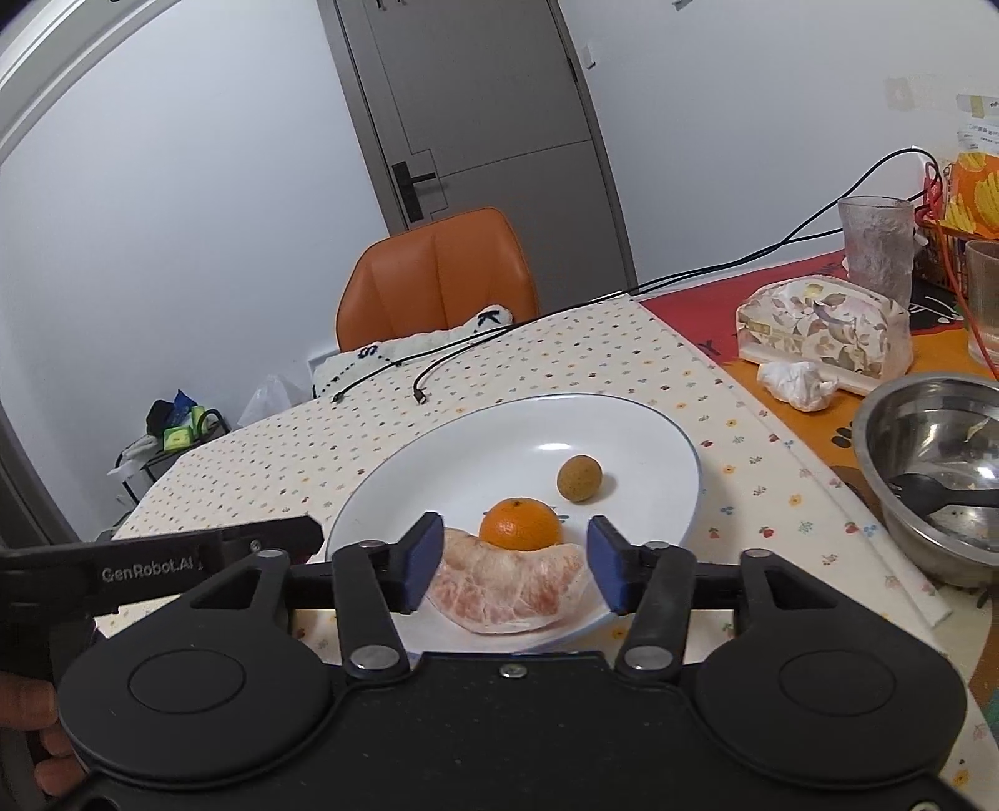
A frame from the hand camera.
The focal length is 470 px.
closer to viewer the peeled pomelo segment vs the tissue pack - the peeled pomelo segment
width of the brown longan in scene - 26 millimetres
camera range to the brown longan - 261 millimetres
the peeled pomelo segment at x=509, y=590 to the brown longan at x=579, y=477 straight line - 86 millimetres
